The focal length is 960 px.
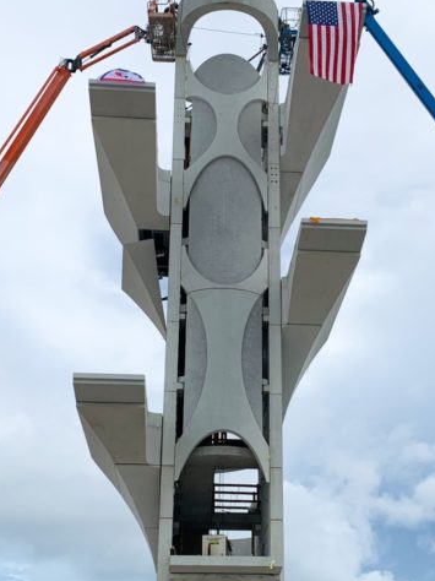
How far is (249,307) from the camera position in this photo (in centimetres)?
2754

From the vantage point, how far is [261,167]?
29778mm

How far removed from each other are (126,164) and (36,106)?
1220cm

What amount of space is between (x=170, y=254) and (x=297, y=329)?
434 centimetres

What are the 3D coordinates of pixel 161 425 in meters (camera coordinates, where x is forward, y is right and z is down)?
(25.95, -1.53, 3.69)

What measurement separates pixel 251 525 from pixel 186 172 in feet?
36.1

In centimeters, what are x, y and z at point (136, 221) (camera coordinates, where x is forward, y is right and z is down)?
(2916, -242, -207)

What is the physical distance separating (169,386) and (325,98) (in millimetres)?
9609

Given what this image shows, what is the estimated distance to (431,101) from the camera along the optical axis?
105 feet

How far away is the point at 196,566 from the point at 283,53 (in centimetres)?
1792

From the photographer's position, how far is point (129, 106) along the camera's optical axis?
1032 inches

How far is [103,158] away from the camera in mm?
27837

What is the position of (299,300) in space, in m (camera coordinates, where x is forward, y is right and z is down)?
(26.64, 2.29, 0.29)

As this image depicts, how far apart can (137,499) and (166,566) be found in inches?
98.8

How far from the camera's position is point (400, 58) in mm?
32725

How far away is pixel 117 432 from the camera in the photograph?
79.9 ft

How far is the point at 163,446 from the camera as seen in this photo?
84.4 feet

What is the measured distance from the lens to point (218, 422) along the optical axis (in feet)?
85.1
